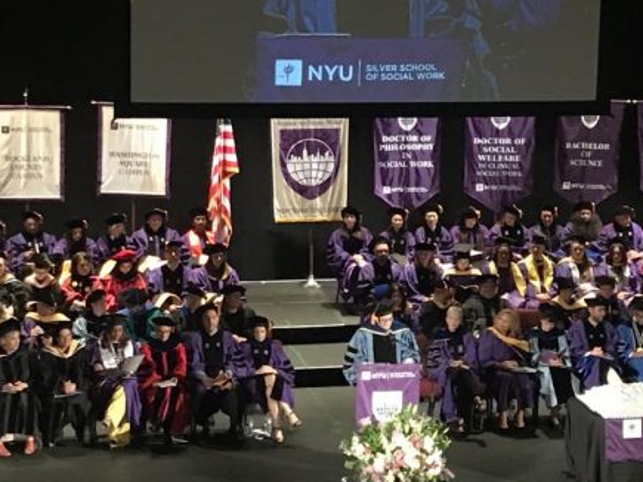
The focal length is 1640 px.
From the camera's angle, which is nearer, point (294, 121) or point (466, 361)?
point (466, 361)

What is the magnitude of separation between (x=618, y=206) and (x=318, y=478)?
7.66 meters

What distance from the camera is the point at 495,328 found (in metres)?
14.4

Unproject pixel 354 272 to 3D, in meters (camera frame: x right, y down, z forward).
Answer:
(0.33, 0.32, 16.67)

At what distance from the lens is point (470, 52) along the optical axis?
16566mm

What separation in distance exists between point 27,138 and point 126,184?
116cm

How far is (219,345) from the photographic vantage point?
46.0 feet

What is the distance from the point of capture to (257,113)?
1635 centimetres

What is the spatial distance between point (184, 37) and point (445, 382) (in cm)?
447

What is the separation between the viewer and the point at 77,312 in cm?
1481

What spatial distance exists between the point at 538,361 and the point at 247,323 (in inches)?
102

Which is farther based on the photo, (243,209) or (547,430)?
(243,209)

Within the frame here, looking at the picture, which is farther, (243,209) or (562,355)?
(243,209)

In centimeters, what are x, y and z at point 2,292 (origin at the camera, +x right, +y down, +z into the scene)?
(-297, 47, 1536)

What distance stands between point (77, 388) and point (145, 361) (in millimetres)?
601

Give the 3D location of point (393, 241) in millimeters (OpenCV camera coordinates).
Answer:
(759, 7, 17151)

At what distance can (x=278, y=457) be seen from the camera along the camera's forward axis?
1353 centimetres

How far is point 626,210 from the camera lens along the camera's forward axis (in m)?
17.9

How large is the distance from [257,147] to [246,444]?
17.1 ft

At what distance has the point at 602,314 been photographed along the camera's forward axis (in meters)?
14.5

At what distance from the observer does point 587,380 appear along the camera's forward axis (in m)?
14.5
